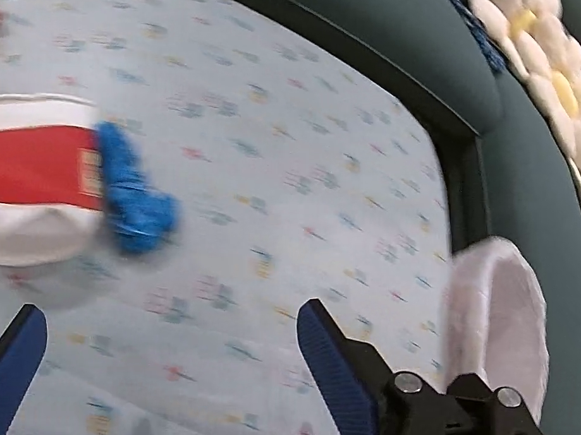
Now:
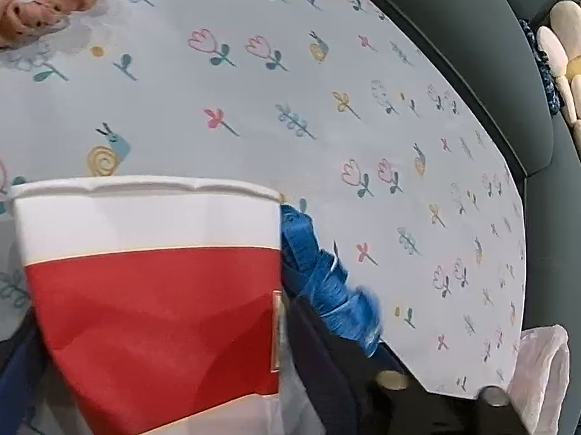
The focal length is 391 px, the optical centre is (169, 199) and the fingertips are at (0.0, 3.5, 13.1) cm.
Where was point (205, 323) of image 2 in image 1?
[37, 165]
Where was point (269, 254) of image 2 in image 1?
[76, 135]
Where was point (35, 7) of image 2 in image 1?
out of view
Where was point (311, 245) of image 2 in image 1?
[115, 144]
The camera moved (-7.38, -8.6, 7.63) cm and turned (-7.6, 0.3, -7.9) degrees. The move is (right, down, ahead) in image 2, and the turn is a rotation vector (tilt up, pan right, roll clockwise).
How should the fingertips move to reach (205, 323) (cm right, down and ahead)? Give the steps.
In image 1: (37, 165)
Lens distortion: small
With the camera's turn undone = (37, 165) rotated by (7.6, -0.3, 7.9) degrees = (41, 93)
Disparity in y = 93 − 323 = -230 px
Pixels from centre = 93 − 199 = -106 px
Depth = (focal length × move down − pixels from centre × move ahead) / disparity = (391 × (-8.6) − (-106) × 7.63) / (-230) = (-3362.6 − (-808.78)) / (-230) = -2553.82 / (-230) = 11.1 cm
Right of the camera ≈ 1.1 cm
Down from the camera ≈ 3.7 cm
Offset = (right, down, depth) − fingertips = (1.1, 3.7, 11.1) − (0.0, 3.5, 13.1) = (1.1, 0.2, -2.0) cm
Would closing now pinch that exact spot? yes
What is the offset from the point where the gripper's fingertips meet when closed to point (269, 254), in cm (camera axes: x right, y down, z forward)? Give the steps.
In image 1: (76, 135)
Lens distortion: small
With the camera's turn undone = (76, 135) rotated by (7.6, -0.3, 7.9) degrees = (84, 67)
Disparity in y = 67 − 254 = -187 px
Pixels from centre = 67 − 199 = -132 px
Depth = (focal length × move down − pixels from centre × move ahead) / disparity = (391 × (-8.6) − (-132) × 7.63) / (-187) = (-3362.6 − (-1007.16)) / (-187) = -2355.44 / (-187) = 12.6 cm
Right of the camera = (x − centre x) × depth / focal length = (269 − 169) × 12.6 / 391 = 3.2 cm
Down from the camera = (y − centre y) × depth / focal length = (254 − 199) × 12.6 / 391 = 1.8 cm
Offset = (right, down, depth) − fingertips = (3.2, 1.8, 12.6) − (0.0, 3.5, 13.1) = (3.2, -1.7, -0.5) cm
Would closing now pinch that exact spot? maybe
